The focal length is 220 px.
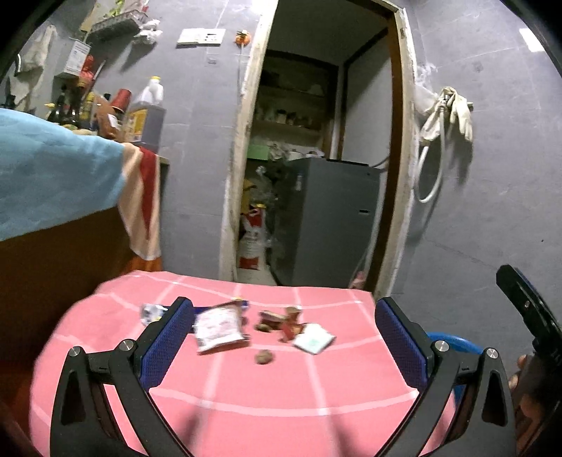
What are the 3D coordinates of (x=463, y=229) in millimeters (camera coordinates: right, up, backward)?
(706, 30, -622)

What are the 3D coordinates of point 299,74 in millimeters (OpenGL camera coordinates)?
(170, 1640, -1728)

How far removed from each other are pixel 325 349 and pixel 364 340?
0.056 meters

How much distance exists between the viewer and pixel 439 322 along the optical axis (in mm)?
675

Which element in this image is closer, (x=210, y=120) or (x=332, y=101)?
(x=210, y=120)

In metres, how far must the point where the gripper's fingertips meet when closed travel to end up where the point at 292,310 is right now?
0.175

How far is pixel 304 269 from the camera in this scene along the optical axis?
1.212 metres

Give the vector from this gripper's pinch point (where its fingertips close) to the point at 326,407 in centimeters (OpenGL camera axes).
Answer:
(4.2, -12.6, -2.2)

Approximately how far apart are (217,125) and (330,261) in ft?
3.102

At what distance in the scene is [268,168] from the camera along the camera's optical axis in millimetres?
1635

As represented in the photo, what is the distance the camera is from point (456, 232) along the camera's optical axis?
65.6 cm

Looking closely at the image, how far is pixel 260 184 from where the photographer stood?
66.12 inches

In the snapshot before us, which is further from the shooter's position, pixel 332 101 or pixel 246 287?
pixel 332 101

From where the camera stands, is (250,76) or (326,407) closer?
(326,407)

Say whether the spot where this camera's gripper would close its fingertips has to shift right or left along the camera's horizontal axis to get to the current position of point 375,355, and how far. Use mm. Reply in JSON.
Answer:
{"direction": "right", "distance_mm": 117}

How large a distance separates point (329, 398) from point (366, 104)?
5.864ft

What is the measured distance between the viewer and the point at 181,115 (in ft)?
1.887

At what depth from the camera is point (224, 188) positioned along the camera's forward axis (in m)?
0.677

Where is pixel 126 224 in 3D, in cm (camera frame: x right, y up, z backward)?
(-32.9, 2.7, -36.7)

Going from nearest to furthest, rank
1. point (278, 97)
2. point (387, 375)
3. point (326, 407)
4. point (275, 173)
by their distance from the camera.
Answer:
point (326, 407)
point (387, 375)
point (275, 173)
point (278, 97)

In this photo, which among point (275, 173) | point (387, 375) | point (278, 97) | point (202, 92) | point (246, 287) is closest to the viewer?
point (387, 375)

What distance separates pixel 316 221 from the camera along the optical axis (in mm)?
1155

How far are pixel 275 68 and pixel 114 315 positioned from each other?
7.602 feet

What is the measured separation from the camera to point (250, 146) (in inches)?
67.53

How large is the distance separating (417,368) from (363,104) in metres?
1.826

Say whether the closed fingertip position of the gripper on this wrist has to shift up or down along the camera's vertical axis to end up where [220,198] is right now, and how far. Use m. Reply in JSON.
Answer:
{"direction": "up", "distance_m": 0.162}

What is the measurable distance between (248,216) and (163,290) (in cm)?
136.2
